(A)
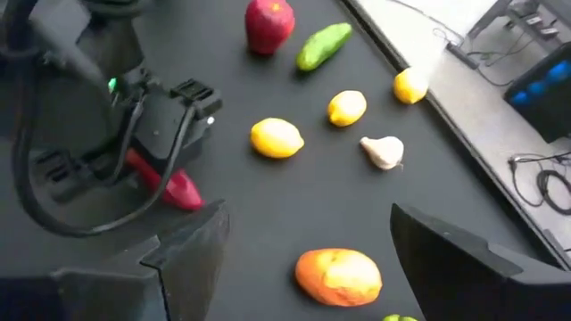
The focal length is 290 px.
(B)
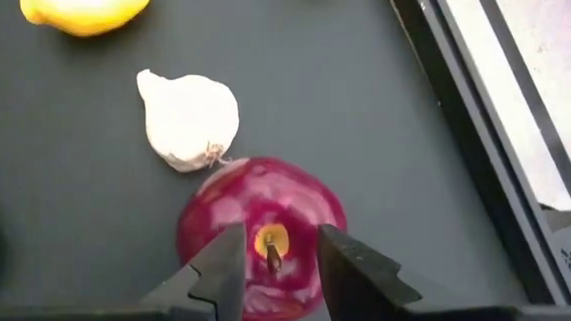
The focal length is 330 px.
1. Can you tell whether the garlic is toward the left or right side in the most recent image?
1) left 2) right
1
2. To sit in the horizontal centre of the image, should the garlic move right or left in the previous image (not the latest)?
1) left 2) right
1
